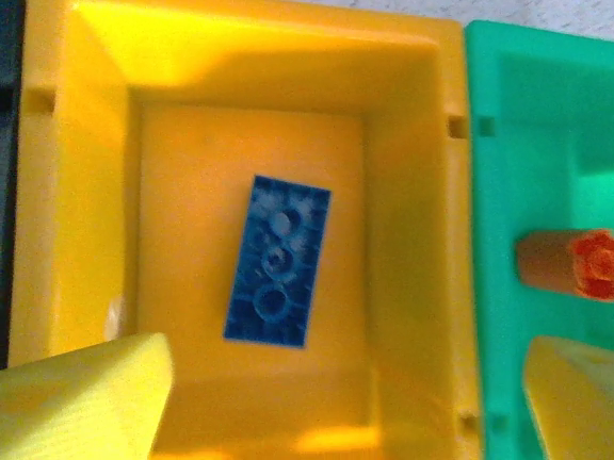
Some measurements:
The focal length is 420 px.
sideways + vertical offset from gripper axis to the yellow bin seen at x=64, y=162
a) 0.07 m left / 0.04 m down
b) 0.07 m right / 0.04 m up
c) 0.07 m right / 0.04 m down
d) 0.07 m left / 0.04 m up
d) 0.07 m left / 0.04 m up
Distance from the jaw tips to the yellow bin seen at x=64, y=162 along the approach axis?
a) 0.03 m
b) 0.11 m
c) 0.23 m
d) 0.05 m
a) 0.03 m
do i go right to grab the blue brick seen at x=277, y=261?
a) No
b) Yes
a) No
